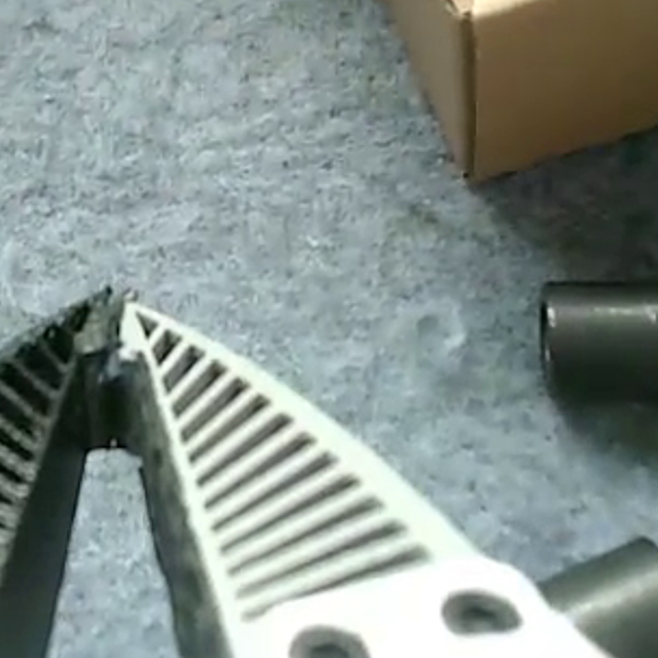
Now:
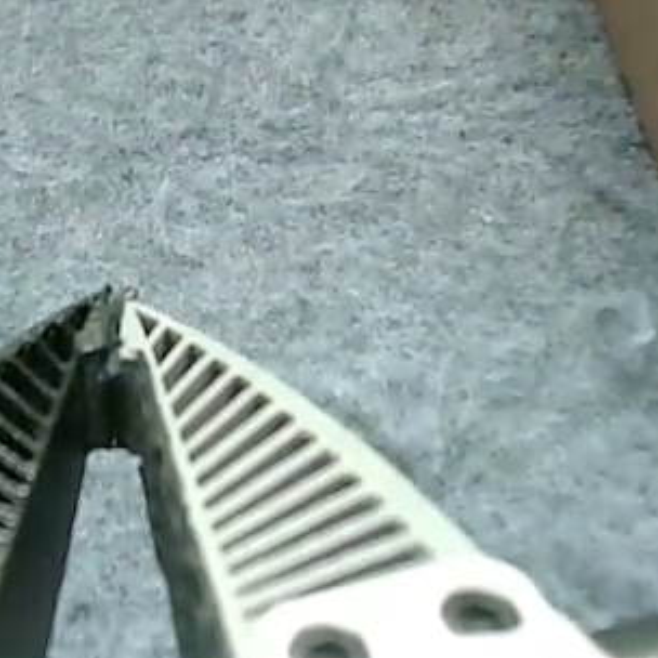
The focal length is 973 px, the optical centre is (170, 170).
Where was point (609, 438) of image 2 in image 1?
[437, 441]
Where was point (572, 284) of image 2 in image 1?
[394, 297]
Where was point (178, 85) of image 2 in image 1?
[18, 146]
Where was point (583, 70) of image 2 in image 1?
[390, 91]
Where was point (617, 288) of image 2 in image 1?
[434, 297]
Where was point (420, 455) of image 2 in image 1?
hidden
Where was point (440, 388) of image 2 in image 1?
hidden
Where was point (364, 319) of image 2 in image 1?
hidden
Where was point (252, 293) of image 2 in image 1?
hidden
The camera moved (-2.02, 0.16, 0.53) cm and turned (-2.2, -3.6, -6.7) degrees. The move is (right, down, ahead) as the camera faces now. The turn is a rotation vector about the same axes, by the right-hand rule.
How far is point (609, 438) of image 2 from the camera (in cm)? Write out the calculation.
Same point in image 1: (437, 441)
Lens distortion: small
With the camera's turn undone = (437, 441) rotated by (2.2, 3.6, 6.7) degrees = (469, 439)
Shift in x = 469 − 609 = -140 px
Pixels from centre = 469 − 170 = 299 px
Depth = (focal length × move right − pixels from centre × move ahead) ÷ shift = (973 × (-2.02) − 299 × 0.53) ÷ (-140) = (-1965.46 − 158.47) ÷ (-140) = -2123.93 ÷ (-140) = 15.2 cm
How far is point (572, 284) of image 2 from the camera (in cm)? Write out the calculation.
Same point in image 1: (394, 297)
Lens distortion: small
With the camera's turn undone = (394, 297) rotated by (2.2, 3.6, 6.7) degrees = (444, 290)
Shift in x = 444 − 572 = -128 px
Pixels from centre = 444 − 170 = 274 px
Depth = (focal length × move right − pixels from centre × move ahead) ÷ shift = (973 × (-2.02) − 274 × 0.53) ÷ (-128) = (-1965.46 − 145.22) ÷ (-128) = -2110.68 ÷ (-128) = 16.5 cm
